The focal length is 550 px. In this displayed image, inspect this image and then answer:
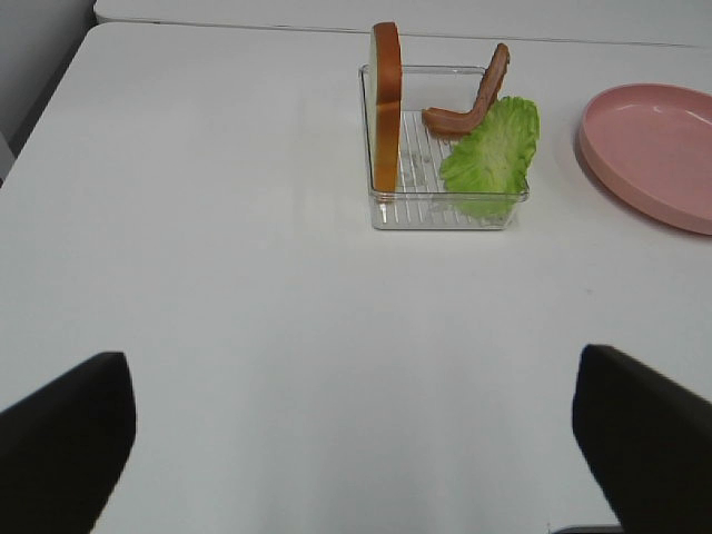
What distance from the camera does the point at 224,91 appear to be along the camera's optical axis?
1.974 feet

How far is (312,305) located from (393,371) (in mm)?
82

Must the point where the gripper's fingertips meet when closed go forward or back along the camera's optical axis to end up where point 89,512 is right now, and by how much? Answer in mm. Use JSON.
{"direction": "back", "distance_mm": 19}

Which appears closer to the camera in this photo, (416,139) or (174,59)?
(416,139)

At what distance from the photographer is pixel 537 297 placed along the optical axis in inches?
17.63

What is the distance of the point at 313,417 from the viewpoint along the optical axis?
370 mm

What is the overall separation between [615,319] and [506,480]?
0.166 meters

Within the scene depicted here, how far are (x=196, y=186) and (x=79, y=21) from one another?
0.355 meters

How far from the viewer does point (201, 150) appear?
539mm

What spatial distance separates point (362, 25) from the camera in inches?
27.97

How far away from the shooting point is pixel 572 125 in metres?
0.601

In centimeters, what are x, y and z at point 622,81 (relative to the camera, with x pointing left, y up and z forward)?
(-32.0, 19.1, 65.9)

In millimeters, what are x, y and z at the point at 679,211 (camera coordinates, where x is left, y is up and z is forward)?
(-286, 27, 487)

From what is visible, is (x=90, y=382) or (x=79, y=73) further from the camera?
(x=79, y=73)

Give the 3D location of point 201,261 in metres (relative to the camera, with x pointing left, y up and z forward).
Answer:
(0.124, -0.016, 0.450)

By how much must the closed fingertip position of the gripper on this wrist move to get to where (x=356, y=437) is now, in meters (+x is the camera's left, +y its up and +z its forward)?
(-0.002, -0.097, 0.242)

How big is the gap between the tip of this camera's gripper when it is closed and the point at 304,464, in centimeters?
25.6

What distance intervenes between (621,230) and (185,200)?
0.395 meters

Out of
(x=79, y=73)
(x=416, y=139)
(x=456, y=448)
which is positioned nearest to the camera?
(x=456, y=448)

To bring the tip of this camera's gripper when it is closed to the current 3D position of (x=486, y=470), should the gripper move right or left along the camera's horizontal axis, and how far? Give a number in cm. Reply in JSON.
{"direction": "right", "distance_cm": 8.5}

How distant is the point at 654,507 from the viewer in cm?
9.4

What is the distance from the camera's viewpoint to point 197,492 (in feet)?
1.102

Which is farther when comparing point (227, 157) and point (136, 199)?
point (227, 157)

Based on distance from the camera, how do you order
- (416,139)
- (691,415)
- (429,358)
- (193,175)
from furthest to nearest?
(416,139) > (193,175) > (429,358) > (691,415)

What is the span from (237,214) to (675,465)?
17.01 inches

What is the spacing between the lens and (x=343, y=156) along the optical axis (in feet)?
1.792

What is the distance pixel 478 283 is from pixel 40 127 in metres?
0.447
